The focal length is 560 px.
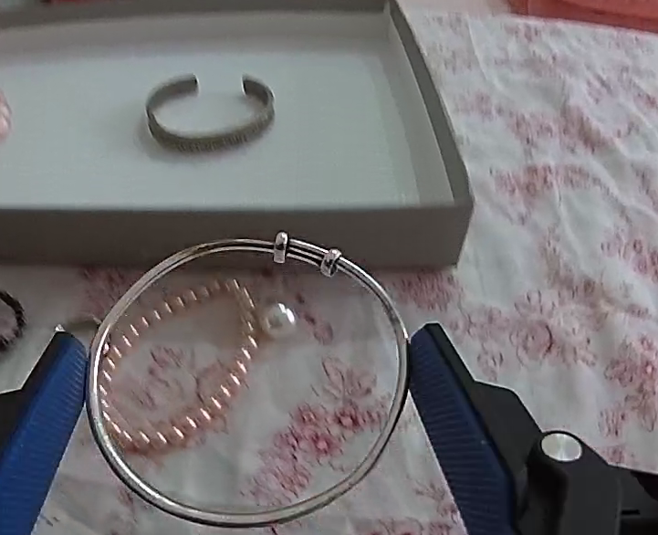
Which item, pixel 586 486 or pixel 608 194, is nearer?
pixel 586 486

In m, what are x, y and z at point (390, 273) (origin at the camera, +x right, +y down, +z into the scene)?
(0.024, 0.003, 0.220)

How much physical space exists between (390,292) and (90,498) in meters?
0.129

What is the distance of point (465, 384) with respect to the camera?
0.328 feet

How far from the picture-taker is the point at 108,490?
0.155m

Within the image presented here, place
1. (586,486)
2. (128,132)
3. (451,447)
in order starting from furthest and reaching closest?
(128,132) → (451,447) → (586,486)

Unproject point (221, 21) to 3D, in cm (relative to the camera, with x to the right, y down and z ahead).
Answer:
(-6.8, -16.0, 33.9)

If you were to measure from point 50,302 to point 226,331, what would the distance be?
7.2 centimetres

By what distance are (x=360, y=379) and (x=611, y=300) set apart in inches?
4.37

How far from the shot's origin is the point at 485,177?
263 millimetres

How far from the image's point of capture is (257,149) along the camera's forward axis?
26.9 centimetres

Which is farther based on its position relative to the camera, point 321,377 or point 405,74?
point 405,74

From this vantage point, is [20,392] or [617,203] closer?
[20,392]

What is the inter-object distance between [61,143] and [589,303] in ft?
0.869

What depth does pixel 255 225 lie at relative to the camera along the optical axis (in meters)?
0.196

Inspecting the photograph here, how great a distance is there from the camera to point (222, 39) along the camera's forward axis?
0.343 meters

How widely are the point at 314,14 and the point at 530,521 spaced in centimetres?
33.6

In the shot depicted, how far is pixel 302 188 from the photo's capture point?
250mm

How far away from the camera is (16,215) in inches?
7.42

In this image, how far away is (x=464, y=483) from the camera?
0.092 metres

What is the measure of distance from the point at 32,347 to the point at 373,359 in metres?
0.124

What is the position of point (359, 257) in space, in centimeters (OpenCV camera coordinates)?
(1.1, -0.4, 21.2)

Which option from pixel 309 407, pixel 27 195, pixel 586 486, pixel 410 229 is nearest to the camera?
pixel 586 486
